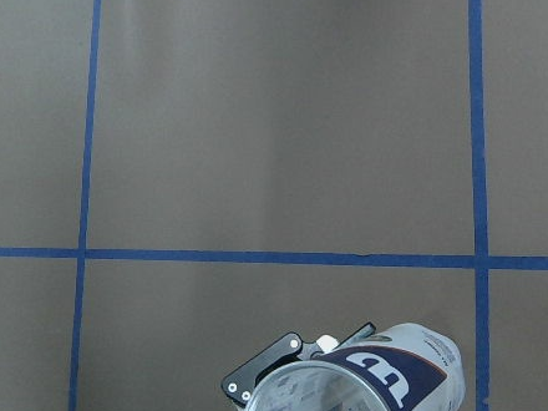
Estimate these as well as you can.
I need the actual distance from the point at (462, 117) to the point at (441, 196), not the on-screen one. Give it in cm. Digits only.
6.5
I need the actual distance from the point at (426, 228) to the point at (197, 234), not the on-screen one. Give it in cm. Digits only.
21.7
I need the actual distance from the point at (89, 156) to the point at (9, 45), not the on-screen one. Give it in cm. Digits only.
19.0
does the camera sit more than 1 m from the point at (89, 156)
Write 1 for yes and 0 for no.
0
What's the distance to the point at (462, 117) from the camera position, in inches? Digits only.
17.7
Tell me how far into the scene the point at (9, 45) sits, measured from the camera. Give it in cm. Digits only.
69.1
